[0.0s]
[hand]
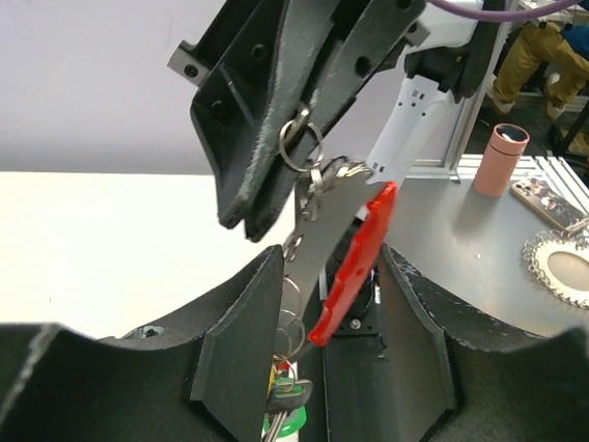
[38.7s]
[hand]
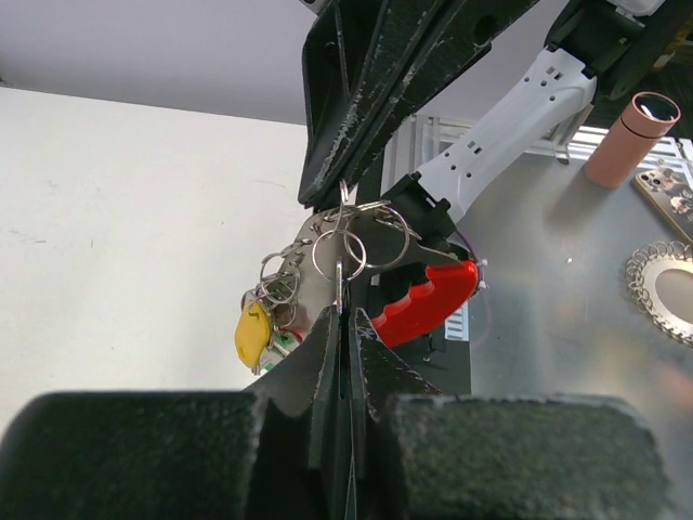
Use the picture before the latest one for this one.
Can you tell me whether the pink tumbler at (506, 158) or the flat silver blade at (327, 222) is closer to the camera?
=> The flat silver blade
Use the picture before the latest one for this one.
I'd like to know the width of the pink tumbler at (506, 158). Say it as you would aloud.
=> Sixty-one millimetres
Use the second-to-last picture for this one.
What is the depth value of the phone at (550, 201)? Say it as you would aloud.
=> Seven hundred ninety-nine millimetres
